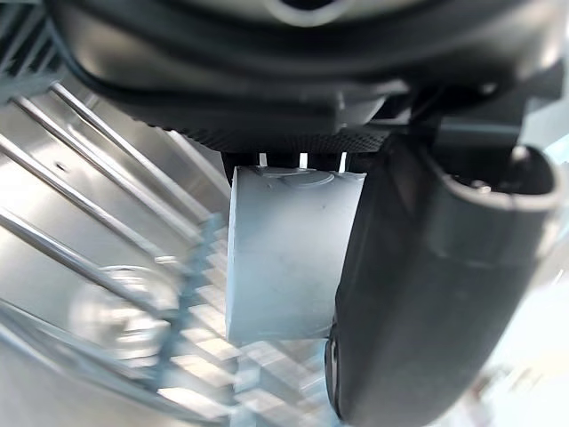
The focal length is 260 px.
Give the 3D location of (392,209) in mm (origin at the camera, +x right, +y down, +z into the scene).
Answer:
(19, -3, 53)

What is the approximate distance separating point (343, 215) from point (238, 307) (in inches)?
2.02

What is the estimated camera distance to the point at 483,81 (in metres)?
0.043

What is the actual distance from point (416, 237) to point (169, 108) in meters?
0.052

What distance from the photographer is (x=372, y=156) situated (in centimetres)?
9.4

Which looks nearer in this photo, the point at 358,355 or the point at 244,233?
the point at 358,355

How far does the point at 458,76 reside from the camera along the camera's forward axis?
42 mm

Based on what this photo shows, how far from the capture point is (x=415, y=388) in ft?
0.211

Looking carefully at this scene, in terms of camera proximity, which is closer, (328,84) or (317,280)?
(328,84)

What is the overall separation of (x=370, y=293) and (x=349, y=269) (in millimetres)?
11

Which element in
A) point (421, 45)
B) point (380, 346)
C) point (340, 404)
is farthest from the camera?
point (340, 404)

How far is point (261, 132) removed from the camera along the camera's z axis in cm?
6.1

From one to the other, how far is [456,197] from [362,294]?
3.1cm

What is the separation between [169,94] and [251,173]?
0.056 m

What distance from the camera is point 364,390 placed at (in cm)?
7.0

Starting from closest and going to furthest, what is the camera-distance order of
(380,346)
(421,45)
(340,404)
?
(421,45) < (380,346) < (340,404)

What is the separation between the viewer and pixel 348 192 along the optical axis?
10.2 centimetres

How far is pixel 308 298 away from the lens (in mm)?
96

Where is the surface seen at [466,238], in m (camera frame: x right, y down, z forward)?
(0.029, 0.002, 0.044)

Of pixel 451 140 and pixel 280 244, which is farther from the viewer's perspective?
pixel 280 244

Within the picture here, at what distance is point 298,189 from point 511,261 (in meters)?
0.070

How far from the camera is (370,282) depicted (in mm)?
61

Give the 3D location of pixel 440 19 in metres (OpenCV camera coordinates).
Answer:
(0.021, -0.030, 0.038)
